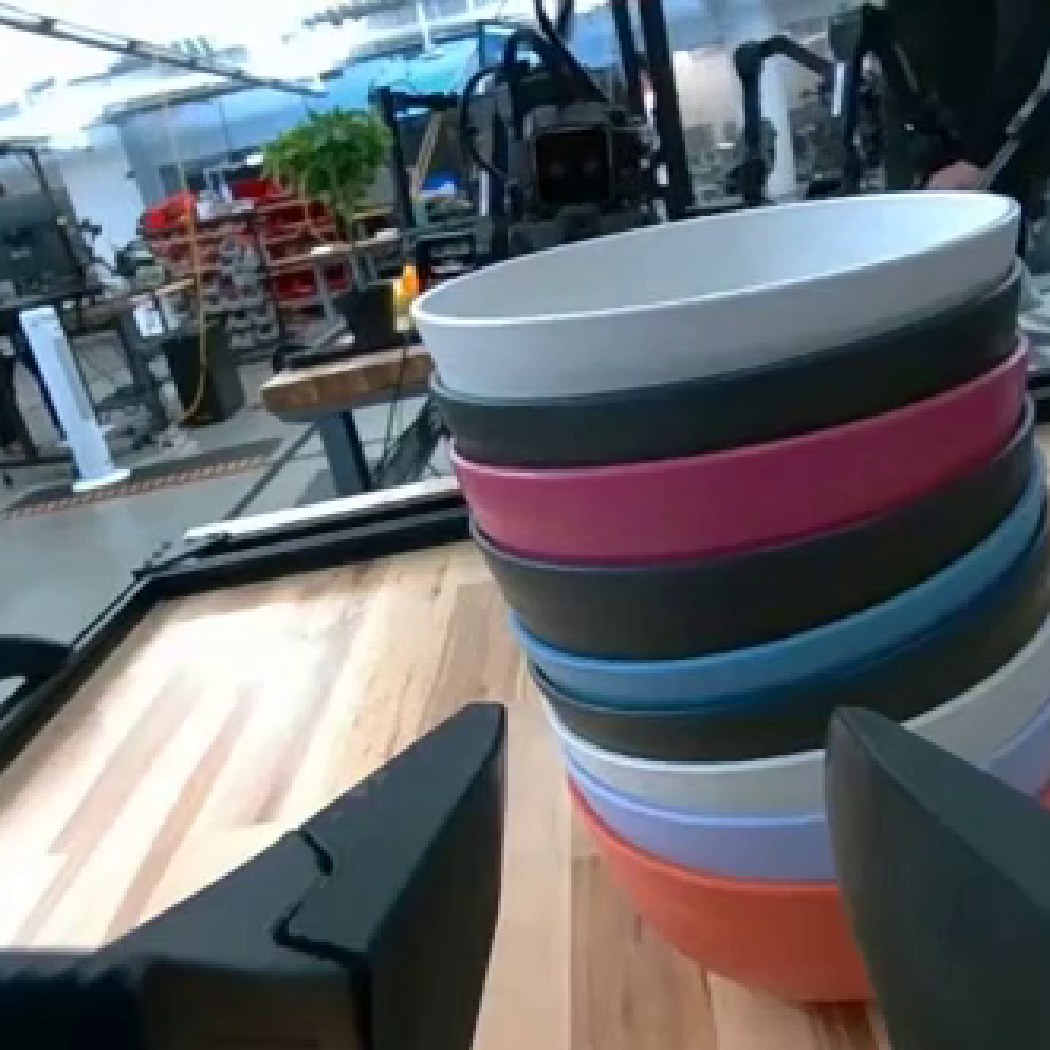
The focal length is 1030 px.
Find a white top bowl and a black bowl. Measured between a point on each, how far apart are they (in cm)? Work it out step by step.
White top bowl: pixel (715, 306), depth ~ 19.4 cm
Black bowl: pixel (769, 401), depth ~ 20.2 cm
Difference across the image ~ 2.0 cm
Depth difference = 20.2 - 19.4 = 0.8 cm
Total distance = sqrt(difference across the image**2 + depth difference**2) = sqrt(2.0**2 + 0.8**2) = 2.2 cm
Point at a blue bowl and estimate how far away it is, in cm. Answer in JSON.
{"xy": [664, 683], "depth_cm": 23.8}
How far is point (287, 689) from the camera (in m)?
0.592
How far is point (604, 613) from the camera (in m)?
0.237
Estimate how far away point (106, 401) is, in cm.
564.8
